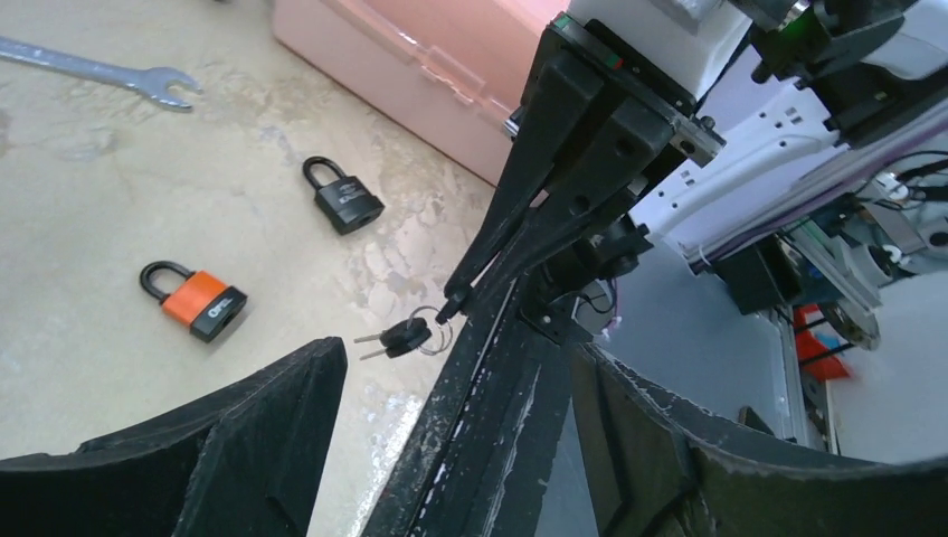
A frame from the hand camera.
Prompt: Is the list [the black padlock at <343, 201>, the orange padlock at <196, 300>] already sorted by image x from smallest to largest, with x growing rightward?
Response: No

Prompt: If the frame were rotated by one half-turn, where would the orange padlock at <196, 300> sit relative to the black padlock at <343, 201>, left or right?
Response: Right

